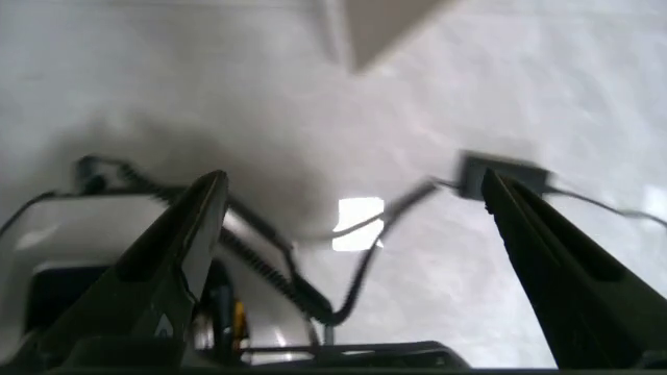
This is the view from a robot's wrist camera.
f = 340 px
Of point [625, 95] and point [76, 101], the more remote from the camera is point [625, 95].
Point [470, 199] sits 76 centimeters from the camera.
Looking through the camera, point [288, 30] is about 68 centimeters away.
